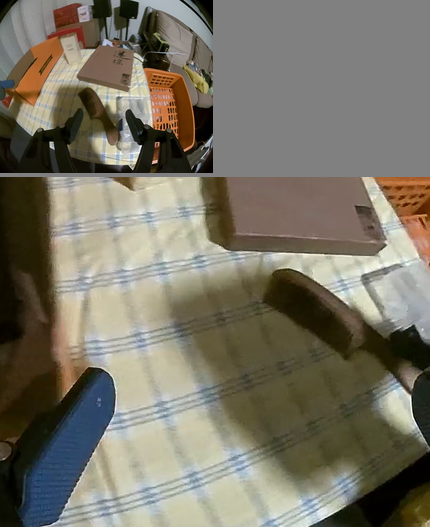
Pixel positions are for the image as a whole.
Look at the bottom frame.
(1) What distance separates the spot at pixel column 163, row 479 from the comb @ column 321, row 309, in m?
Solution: Around 0.172 m, point to point.
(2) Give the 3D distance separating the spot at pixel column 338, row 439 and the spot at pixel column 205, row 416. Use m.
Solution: They're about 0.095 m apart.
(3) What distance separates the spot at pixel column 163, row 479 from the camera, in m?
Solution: About 0.218 m.
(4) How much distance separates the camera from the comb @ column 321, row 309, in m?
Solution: Somewhere near 0.284 m.
